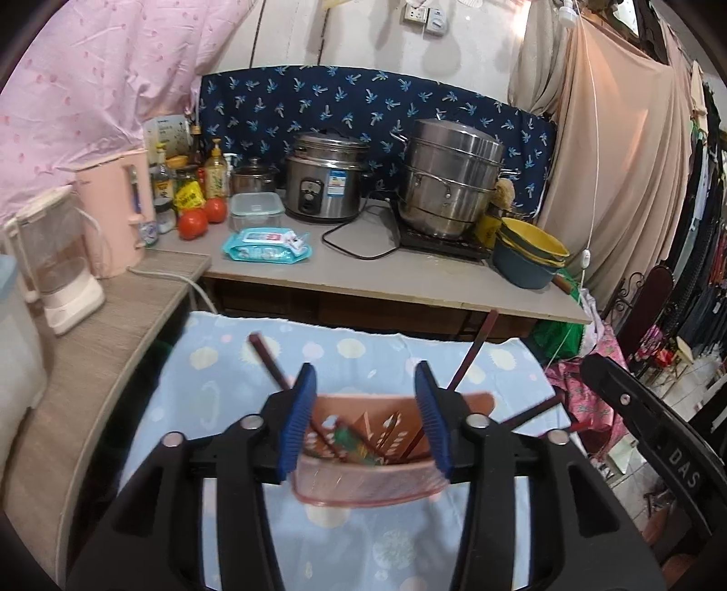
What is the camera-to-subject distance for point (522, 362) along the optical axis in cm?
50.1

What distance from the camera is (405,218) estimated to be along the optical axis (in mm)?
788

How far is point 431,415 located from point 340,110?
1035 millimetres

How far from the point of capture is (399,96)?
0.807 metres

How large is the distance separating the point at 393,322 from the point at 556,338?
0.602m

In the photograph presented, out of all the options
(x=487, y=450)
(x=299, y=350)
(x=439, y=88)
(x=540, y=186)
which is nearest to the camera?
(x=487, y=450)

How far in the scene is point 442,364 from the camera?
0.461m

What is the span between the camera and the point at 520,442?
0.066 m

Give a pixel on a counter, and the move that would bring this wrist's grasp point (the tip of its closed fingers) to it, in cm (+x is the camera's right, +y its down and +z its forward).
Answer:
(364,277), offset (0.0, -7.2, 47.8)

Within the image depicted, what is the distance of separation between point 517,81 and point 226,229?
126.9 cm

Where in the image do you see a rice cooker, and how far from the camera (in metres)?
(325, 182), 0.727 metres

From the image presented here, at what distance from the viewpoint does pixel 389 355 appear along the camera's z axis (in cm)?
45.9

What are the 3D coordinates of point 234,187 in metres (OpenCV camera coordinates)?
(-0.457, -0.379, 0.861)

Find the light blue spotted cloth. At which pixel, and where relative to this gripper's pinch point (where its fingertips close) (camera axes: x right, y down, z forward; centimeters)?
[227, 364], offset (-20.1, 6.8, 23.9)

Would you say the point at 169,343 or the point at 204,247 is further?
the point at 204,247

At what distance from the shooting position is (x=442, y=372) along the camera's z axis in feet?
1.466

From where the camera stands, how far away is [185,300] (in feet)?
1.482

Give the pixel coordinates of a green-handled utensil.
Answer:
(355, 443)

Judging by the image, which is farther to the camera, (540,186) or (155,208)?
(540,186)

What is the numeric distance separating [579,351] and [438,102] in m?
1.042

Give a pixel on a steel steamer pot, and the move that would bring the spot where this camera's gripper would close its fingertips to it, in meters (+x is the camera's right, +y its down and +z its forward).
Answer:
(450, 182), offset (0.221, -0.322, 0.520)

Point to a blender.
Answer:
[59, 259]

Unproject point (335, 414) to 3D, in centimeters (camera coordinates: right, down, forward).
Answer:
(-2.5, 10.4, 22.8)
